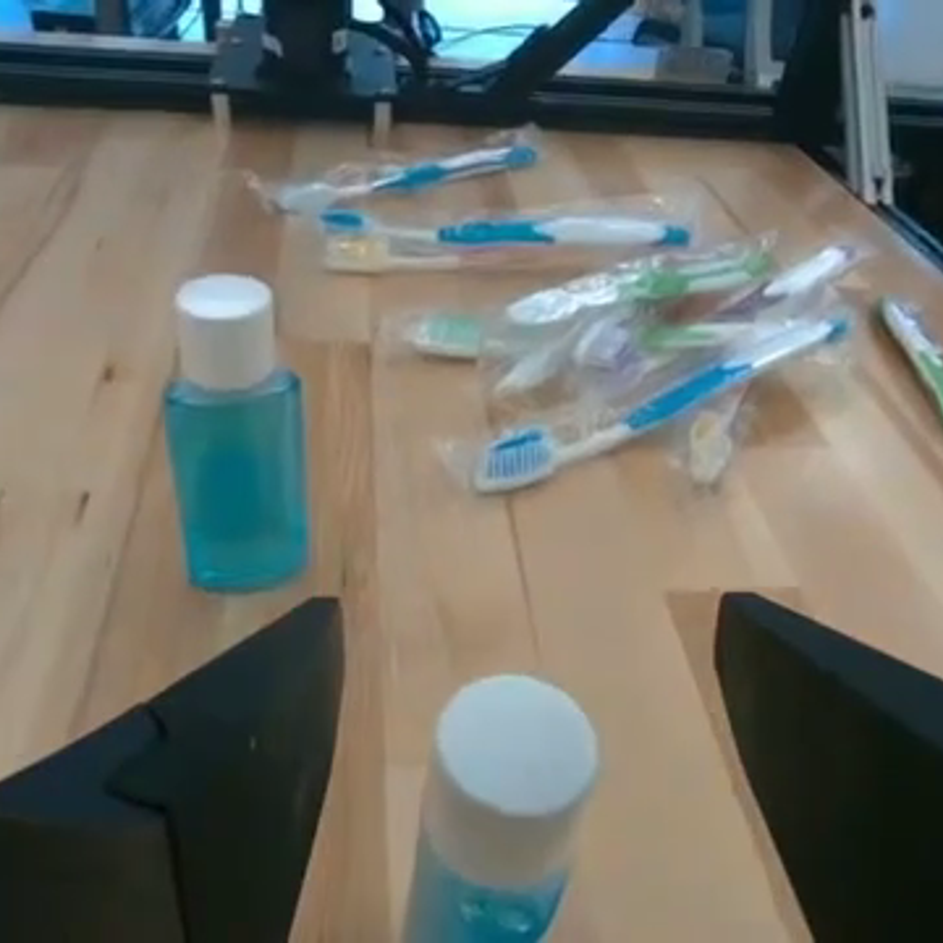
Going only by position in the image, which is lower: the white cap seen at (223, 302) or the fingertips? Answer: the fingertips
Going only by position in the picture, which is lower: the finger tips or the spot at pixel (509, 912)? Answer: the spot at pixel (509, 912)
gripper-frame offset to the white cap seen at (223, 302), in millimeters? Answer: 67 mm to the left, then 26 mm up, then 106 mm forward
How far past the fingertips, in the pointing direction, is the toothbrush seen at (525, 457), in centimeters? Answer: 18.4 cm
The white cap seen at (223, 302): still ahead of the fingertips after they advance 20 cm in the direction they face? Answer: no
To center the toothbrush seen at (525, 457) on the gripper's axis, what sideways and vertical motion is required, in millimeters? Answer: 10 mm to the right, then 38 mm down
